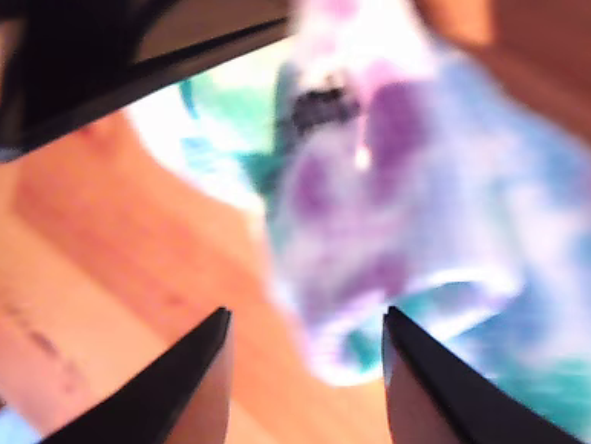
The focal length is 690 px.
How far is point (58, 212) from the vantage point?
256 mm

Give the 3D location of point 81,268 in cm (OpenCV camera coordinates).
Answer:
(-7.8, 1.7, 25.8)

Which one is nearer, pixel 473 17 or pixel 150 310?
pixel 473 17

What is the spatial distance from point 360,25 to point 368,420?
11.4cm

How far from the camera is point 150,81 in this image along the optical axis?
0.151 meters

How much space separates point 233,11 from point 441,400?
10.6 centimetres

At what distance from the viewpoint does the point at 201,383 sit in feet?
0.335

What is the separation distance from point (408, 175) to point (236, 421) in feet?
0.373

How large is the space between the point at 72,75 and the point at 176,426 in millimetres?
83

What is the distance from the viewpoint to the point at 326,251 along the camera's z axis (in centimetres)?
17.8

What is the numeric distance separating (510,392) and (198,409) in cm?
10.4

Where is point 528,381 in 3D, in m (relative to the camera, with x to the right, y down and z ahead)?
(0.058, 0.040, 0.176)

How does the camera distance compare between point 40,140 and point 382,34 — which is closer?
point 40,140

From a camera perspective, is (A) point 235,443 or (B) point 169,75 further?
(A) point 235,443

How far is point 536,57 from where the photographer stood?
15.6 centimetres

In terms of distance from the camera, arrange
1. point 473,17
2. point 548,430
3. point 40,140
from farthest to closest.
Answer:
point 473,17 > point 40,140 > point 548,430

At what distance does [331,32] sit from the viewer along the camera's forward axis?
174mm

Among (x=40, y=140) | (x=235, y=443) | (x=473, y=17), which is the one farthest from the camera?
(x=235, y=443)

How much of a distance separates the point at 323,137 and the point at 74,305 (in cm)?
13.5

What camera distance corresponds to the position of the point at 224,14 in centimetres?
16.1

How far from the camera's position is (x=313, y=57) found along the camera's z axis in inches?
7.04

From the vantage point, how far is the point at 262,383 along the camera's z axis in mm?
226

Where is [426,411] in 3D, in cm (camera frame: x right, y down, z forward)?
(1.9, 2.7, 10.1)
